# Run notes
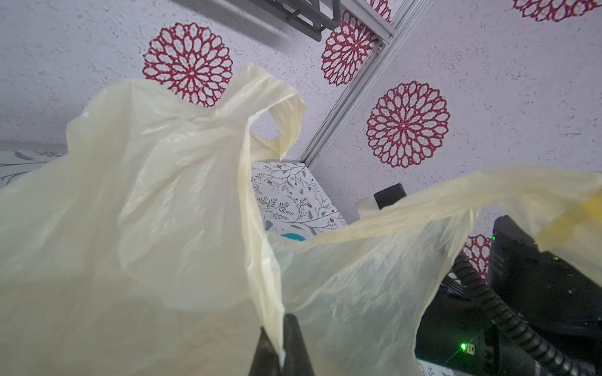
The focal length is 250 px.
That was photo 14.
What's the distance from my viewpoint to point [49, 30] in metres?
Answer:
About 0.316 m
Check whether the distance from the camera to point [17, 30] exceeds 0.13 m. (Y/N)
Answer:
Y
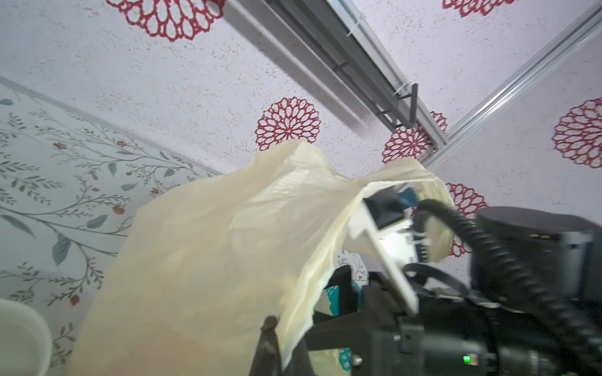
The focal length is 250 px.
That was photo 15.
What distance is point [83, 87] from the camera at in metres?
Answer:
About 0.412 m
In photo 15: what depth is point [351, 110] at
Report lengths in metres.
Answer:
About 0.624 m
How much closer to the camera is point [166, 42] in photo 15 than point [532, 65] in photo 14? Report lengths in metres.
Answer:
0.079 m
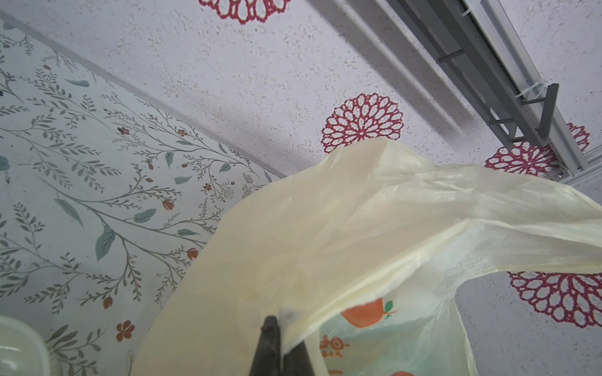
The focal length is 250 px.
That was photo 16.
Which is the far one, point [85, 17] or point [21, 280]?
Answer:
Point [85, 17]
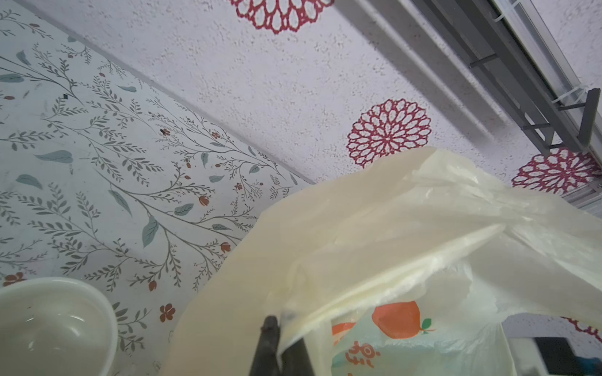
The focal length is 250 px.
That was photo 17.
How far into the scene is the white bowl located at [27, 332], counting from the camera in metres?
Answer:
About 0.179 m
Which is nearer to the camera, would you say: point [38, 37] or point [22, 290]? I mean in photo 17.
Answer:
Point [22, 290]
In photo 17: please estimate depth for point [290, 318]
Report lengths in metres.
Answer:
About 0.086 m
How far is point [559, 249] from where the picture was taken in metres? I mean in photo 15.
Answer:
About 0.149 m
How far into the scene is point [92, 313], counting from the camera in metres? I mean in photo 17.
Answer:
About 0.177 m
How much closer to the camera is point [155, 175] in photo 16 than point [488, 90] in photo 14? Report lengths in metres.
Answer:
0.195 m
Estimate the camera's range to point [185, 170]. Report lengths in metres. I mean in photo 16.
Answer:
About 0.383 m
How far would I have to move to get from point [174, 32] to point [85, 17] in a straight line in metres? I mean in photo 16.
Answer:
About 0.131 m
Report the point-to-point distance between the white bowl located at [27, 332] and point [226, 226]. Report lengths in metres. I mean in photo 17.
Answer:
About 0.212 m
